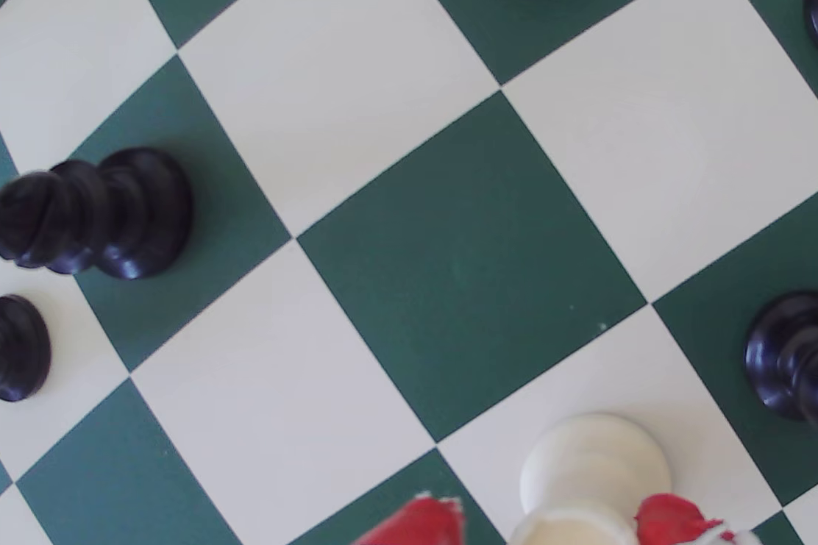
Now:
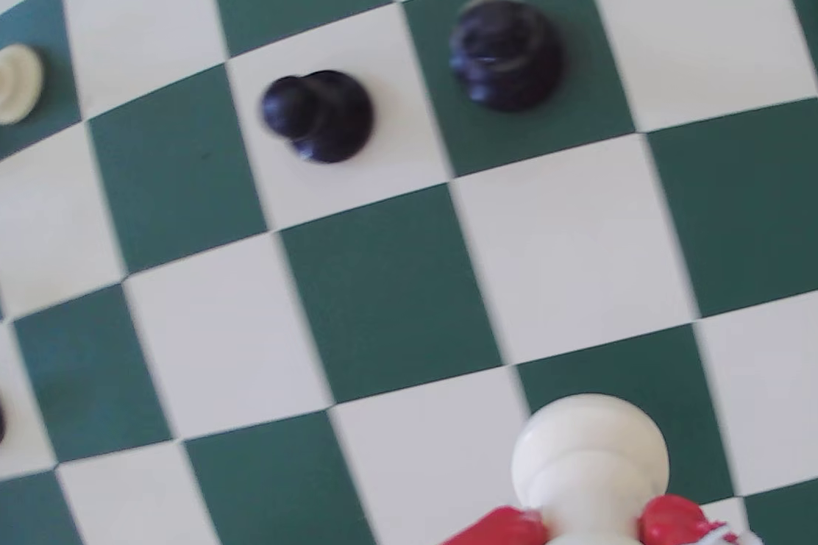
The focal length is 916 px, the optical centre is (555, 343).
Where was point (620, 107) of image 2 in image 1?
[269, 218]
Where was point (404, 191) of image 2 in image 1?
[97, 403]
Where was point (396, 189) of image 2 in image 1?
[90, 403]
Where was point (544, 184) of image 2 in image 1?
[219, 340]
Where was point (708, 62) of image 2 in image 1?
[342, 114]
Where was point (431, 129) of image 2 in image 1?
[96, 322]
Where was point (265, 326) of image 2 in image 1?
out of view
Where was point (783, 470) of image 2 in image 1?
out of view
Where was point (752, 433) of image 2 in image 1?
out of view
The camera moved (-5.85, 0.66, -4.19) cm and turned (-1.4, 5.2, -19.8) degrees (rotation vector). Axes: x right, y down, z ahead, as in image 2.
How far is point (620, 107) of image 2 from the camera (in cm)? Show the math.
In image 1: (269, 218)
Lens distortion: too large to triangulate
Depth: about 16.8 cm
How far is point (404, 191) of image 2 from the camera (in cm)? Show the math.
In image 1: (97, 403)
Lens distortion: too large to triangulate
Depth: about 17.1 cm
